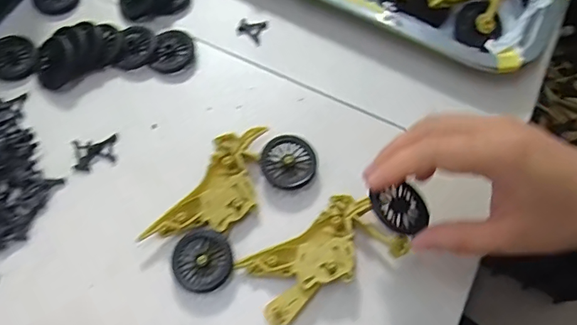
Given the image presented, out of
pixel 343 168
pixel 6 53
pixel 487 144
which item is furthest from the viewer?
pixel 6 53

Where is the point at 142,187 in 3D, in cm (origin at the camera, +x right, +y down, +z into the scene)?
(-9.9, 1.7, 32.1)

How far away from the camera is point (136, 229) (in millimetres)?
308

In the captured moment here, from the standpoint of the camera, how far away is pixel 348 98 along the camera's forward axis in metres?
0.350

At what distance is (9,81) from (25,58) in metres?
0.022

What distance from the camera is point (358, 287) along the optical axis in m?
0.292

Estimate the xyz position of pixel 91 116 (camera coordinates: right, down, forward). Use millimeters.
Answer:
(-140, -33, 339)

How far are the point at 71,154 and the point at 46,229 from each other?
53mm

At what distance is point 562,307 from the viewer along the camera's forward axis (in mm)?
1020

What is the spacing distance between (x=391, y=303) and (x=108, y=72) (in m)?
0.259

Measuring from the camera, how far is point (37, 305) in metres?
0.288

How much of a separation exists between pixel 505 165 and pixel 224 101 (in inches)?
7.82

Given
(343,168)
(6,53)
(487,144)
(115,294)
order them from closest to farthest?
(487,144), (115,294), (343,168), (6,53)

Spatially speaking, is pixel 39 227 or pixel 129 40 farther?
pixel 129 40

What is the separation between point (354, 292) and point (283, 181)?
8.3 centimetres

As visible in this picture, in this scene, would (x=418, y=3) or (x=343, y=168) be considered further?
(x=418, y=3)

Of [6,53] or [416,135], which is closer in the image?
[416,135]

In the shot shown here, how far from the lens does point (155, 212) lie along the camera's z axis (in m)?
0.313

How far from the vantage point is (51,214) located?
311 millimetres

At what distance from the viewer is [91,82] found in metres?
0.352

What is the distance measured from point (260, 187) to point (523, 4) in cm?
25.0

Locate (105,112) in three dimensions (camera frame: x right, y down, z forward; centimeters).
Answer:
(-13.1, -3.6, 34.1)

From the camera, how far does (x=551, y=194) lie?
22.8 centimetres
